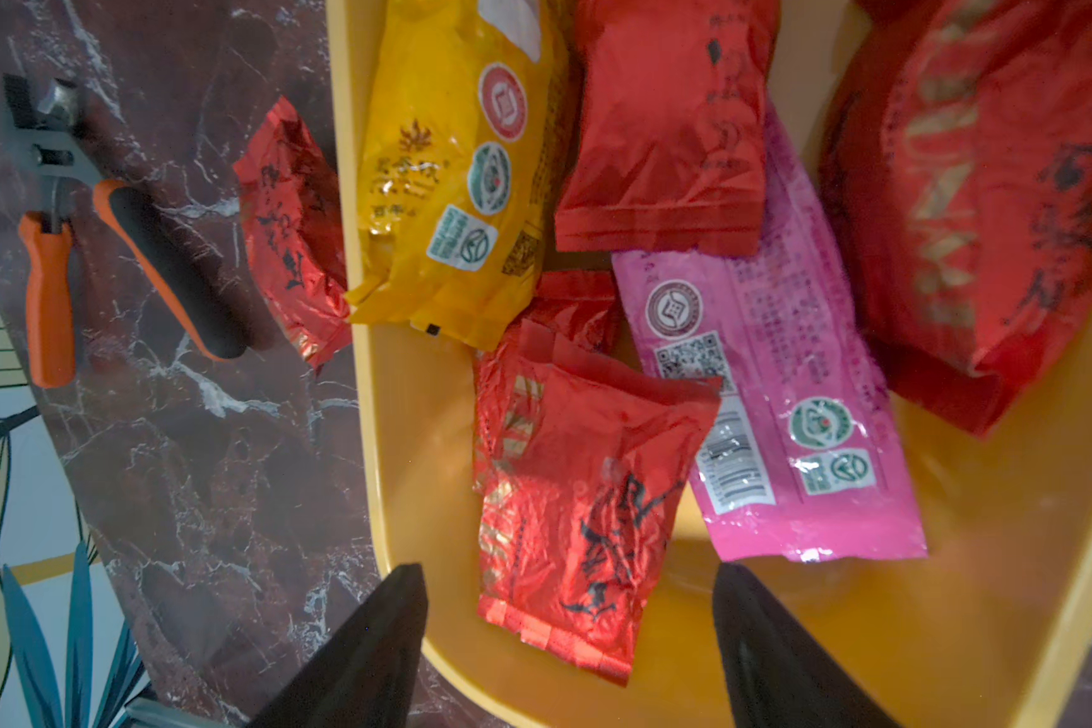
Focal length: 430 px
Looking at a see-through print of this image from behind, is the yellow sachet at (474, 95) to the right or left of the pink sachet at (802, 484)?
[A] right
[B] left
A
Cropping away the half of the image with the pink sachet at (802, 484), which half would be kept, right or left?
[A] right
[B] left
B
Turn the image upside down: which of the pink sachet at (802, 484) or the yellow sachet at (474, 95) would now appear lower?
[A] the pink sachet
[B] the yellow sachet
B
